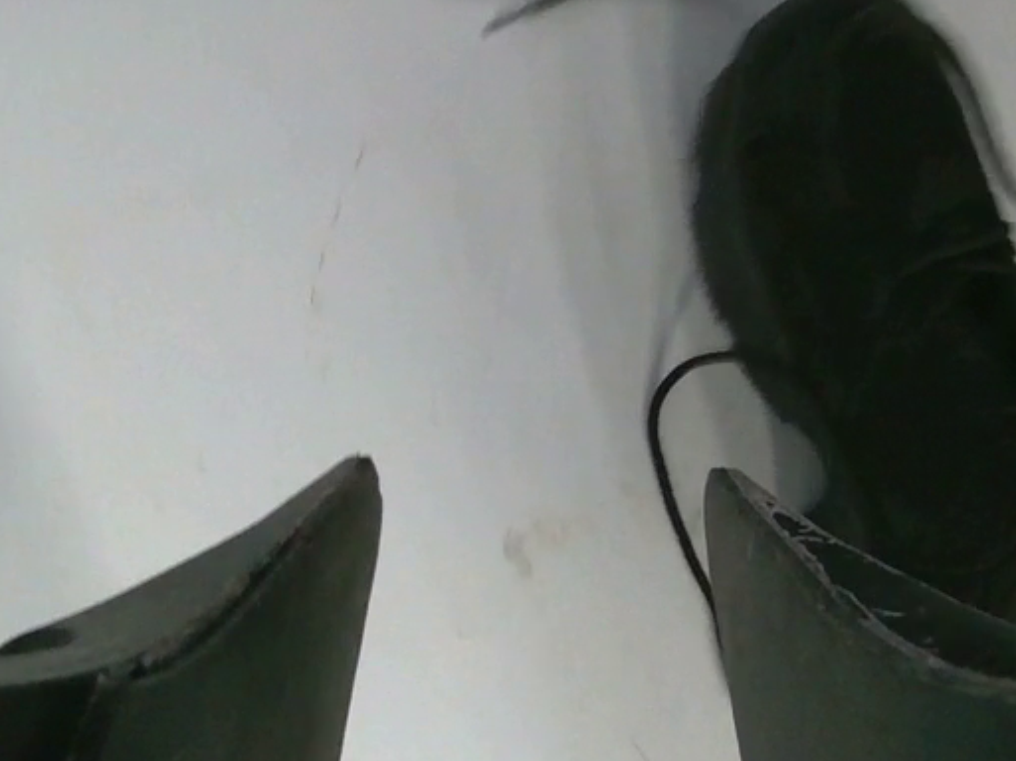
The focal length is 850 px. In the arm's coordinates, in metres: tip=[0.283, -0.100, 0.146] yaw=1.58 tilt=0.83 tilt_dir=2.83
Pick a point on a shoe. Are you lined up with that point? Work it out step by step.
Shoe: pixel (882, 292)
Spot straight below the gripper: (401, 393)
Error right in the picture ≈ 0.132 m
Error up in the picture ≈ 0.033 m
Picture right, in the arm's axes = (cos(yaw), sin(yaw)) = (cos(1.58), sin(1.58)) = (-0.009, 1.000)
Picture up, in the arm's axes = (-sin(yaw), cos(yaw)) = (-1.000, -0.009)
Move = error right · picture right + error up · picture up = 0.132 · (-0.009, 1.000) + 0.033 · (-1.000, -0.009) = (-0.034, 0.132) m
New position = tip + move = (0.283, -0.100) + (-0.034, 0.132) = (0.249, 0.032) m
Length of the move = √((-0.034)² + 0.132²) = 0.136 m
Lined up (within 0.02 m)? 0.136 ≥ 0.02, so no
